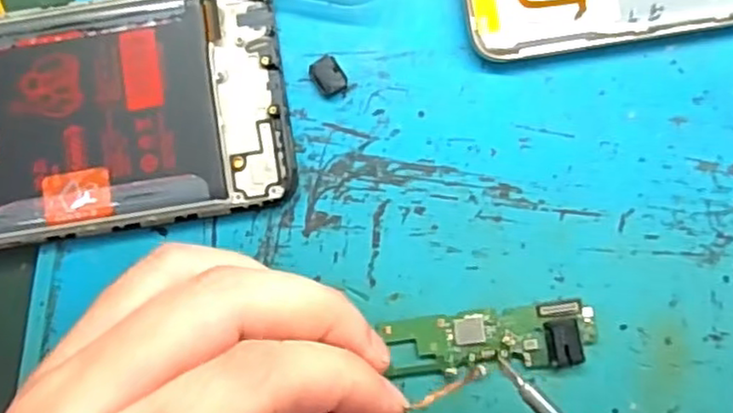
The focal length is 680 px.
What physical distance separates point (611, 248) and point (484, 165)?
0.150 feet

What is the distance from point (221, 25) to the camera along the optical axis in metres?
0.207

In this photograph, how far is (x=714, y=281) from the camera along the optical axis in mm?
210

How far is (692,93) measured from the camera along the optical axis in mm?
210

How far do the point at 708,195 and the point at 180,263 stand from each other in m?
0.157

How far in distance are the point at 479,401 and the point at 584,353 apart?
3.5 centimetres

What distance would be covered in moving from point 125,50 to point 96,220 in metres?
0.053

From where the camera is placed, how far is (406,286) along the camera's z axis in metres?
0.212

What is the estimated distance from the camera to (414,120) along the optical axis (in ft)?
0.696

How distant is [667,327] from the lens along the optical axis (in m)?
0.210

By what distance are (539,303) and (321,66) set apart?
9.9cm

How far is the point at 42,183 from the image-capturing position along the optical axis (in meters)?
0.203

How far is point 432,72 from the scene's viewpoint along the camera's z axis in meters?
0.212

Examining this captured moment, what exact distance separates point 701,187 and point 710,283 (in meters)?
0.029

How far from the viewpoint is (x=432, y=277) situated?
0.212 m

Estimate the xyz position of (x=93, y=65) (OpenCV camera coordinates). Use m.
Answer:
(-0.085, -0.044, 0.203)

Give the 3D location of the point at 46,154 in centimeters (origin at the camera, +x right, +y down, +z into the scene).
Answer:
(-9.8, -1.6, 20.3)

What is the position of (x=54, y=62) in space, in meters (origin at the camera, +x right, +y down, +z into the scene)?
(-0.096, -0.045, 0.203)
